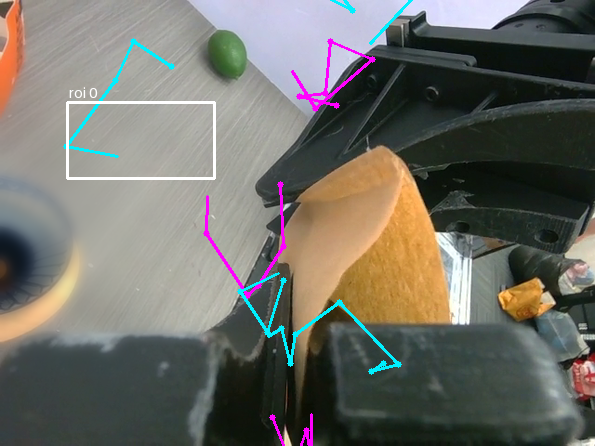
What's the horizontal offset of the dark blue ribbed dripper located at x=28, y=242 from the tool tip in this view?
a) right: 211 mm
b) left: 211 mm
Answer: b
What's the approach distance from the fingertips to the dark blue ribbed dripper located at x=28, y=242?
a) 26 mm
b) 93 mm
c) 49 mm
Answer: b
